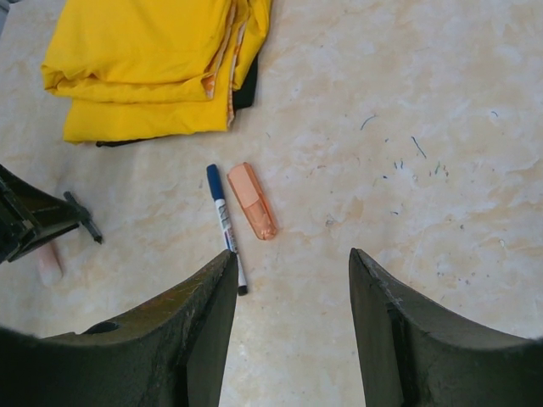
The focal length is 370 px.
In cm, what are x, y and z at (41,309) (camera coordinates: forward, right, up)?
(46.4, -27.7, -12.9)

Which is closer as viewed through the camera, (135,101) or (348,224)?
(348,224)

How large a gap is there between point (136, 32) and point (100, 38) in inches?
1.88

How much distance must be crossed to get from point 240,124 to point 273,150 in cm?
5.6

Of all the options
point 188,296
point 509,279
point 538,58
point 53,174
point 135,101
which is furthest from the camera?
point 53,174

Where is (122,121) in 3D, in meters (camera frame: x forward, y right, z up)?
(0.445, -0.173, 0.096)

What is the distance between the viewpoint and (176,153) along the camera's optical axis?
17.16 inches

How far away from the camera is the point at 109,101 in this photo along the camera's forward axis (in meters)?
0.458

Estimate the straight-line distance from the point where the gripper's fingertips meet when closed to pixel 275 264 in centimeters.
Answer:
19.6

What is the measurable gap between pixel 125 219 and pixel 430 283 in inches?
13.36

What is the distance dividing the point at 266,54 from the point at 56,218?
0.961 feet

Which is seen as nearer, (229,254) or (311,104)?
(229,254)

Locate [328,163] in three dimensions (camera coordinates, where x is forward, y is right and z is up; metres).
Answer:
(0.346, 0.055, 0.038)

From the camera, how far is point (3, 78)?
0.665 m

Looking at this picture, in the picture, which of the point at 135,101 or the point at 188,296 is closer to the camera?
the point at 188,296

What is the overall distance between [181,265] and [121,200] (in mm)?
127

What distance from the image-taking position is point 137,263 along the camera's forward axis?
0.416 m

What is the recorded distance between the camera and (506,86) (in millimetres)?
291

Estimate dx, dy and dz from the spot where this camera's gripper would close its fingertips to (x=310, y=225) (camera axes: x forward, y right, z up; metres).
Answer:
(0.188, 0.027, 0.001)

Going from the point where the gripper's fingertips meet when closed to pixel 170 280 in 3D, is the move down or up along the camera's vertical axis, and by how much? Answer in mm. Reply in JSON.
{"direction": "down", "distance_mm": 58}

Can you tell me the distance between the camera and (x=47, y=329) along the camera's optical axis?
449 millimetres

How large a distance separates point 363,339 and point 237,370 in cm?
24.8

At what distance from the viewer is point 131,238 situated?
1.411 ft

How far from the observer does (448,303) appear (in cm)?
26.8

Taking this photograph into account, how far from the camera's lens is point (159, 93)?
0.420 m

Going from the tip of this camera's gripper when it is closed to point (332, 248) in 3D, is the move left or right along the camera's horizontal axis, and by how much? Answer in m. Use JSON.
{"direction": "right", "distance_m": 0.045}

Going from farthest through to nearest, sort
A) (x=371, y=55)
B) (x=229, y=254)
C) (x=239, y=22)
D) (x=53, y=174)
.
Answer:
(x=53, y=174) → (x=239, y=22) → (x=371, y=55) → (x=229, y=254)
